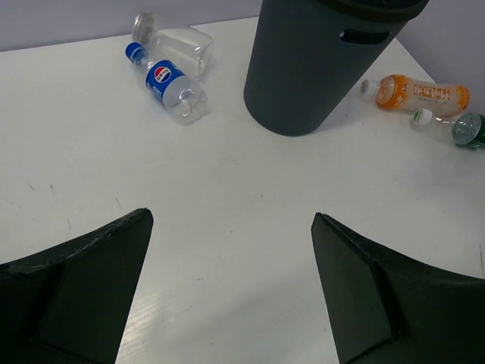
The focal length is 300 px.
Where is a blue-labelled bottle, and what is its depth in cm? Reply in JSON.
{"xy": [180, 94], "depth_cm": 44.7}
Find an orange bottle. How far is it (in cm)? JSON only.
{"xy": [396, 92], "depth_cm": 55.5}
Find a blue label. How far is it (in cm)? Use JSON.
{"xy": [164, 71], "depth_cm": 44.8}
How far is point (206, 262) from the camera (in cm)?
39.3
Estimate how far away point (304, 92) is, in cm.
41.8
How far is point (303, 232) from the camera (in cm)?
44.3
